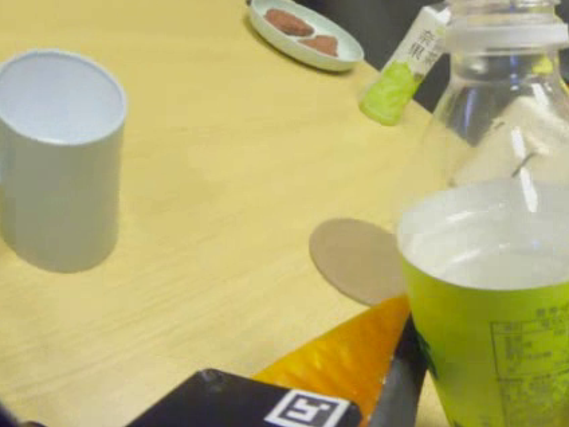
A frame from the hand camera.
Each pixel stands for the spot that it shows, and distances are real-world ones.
Q1. How distant is the point at (204,194) from the point at (439,367)?
A1. Somewhere around 25.5 cm.

Q2. quick q: the point at (154,100) farther from cam than the point at (373,125)? Write 1 for yes and 0 for no.
A2. 0

Q3. Please report the distance between the lens and the point at (179,110).
A3. It's 41.4 cm away.

Q4. camera to the point at (164,30) distance pls
A4. Roughly 52.9 cm.

Q5. Is the point at (204,194) nearer to the camera than the point at (439,367), or the other way round?
A5. The point at (439,367) sits closer.

Q6. How far from the camera would you say the point at (376,271) is?
A6. Roughly 33.7 cm from the viewpoint.

